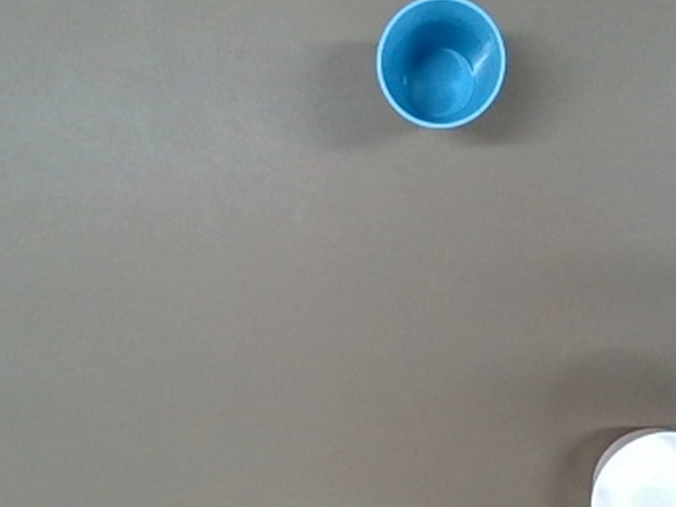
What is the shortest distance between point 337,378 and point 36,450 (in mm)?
267

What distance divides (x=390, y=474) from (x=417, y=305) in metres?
0.147

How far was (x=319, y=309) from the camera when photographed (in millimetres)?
628

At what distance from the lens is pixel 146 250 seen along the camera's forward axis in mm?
638

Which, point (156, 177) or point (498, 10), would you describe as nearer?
point (498, 10)

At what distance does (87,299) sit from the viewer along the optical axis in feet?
2.123

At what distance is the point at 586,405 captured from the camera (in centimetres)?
61.1

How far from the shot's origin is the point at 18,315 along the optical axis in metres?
0.655

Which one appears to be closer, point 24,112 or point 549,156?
point 549,156

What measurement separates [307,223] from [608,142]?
247 mm

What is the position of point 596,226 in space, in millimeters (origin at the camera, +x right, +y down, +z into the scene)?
(207, -21, 598)

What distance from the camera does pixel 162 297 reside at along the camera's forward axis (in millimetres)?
640

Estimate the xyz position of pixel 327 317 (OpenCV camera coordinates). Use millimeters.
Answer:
(-8, 53, 628)

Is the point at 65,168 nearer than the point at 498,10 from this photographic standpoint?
No

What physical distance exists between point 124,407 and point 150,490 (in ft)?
0.249

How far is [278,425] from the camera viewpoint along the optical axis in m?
0.641

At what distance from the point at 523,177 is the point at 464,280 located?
0.094 meters

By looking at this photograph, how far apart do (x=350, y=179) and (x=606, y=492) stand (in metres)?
0.336

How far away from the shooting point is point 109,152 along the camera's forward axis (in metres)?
0.634

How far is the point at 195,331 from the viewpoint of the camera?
2.101 ft

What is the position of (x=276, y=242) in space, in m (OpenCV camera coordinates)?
(-0.049, -0.008, 0.626)
